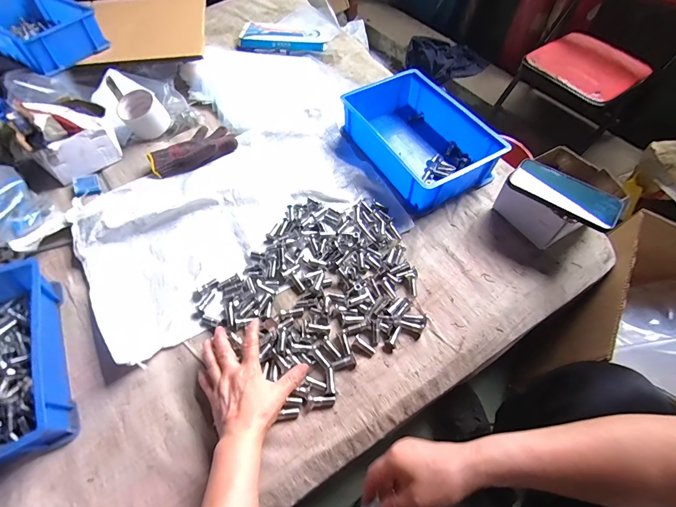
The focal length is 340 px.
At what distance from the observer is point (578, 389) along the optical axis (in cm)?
38.0

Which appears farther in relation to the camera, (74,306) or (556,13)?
(556,13)

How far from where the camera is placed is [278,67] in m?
0.912

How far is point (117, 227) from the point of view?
58.9 cm

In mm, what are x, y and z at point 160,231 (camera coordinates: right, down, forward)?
(-319, -39, 614)

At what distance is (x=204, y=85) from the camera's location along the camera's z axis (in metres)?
0.828

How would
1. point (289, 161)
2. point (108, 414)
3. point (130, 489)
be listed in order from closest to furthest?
point (130, 489)
point (108, 414)
point (289, 161)

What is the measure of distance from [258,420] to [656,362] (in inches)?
28.33

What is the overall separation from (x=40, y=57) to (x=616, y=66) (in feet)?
4.667

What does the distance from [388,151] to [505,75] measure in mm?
984

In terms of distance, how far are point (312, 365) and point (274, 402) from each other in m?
0.084

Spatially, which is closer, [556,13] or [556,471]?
[556,471]

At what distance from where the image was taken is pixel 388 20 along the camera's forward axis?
162.2 cm

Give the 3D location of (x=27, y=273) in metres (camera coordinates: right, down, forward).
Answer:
(-0.447, 0.029, 0.492)

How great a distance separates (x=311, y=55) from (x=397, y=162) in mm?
521

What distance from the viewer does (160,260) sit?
587 millimetres

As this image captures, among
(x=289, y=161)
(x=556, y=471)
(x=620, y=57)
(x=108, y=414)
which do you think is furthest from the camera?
(x=620, y=57)

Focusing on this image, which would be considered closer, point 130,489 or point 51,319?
point 130,489

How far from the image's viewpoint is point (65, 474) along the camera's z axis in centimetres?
42.4

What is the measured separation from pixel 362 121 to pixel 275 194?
0.224 meters

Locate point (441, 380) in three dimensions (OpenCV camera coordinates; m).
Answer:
(0.150, 0.184, 0.494)

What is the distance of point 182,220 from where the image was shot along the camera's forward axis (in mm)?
626

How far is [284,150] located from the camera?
0.726m
